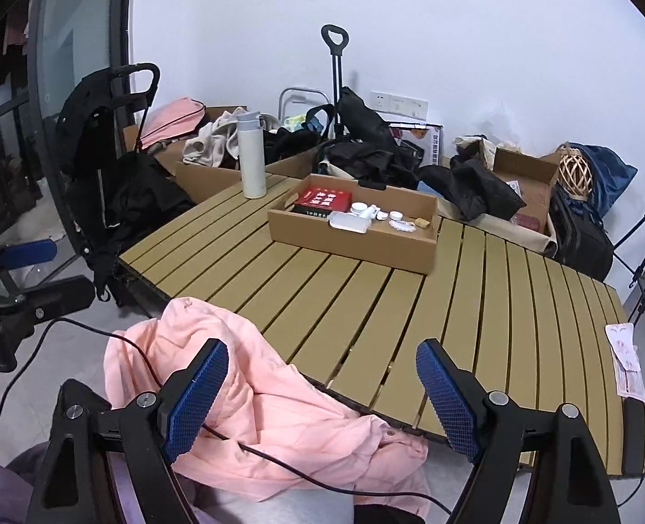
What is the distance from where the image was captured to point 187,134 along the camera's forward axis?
1292 mm

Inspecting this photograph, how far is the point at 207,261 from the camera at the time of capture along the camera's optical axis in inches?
19.95

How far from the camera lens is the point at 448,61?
82.6 centimetres

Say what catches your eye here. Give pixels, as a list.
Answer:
- paper sheet (624, 357)

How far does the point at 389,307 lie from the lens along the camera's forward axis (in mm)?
424

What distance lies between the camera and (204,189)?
0.96 metres

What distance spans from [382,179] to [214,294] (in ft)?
1.89

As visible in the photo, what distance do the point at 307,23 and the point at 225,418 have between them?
147.3 centimetres

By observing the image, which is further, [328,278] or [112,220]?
[112,220]

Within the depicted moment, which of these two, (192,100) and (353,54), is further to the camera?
(192,100)

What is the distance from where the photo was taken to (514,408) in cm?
6.3

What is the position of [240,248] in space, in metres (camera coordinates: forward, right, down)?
(0.540, -0.163, -0.027)

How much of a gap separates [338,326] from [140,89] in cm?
178.0

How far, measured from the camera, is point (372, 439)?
0.847 ft

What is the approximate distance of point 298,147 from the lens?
99.5 centimetres

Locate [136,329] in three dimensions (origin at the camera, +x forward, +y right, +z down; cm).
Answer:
(32.4, -26.1, 9.4)

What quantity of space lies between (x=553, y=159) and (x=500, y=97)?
0.40 metres

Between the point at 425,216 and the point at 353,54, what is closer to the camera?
the point at 425,216
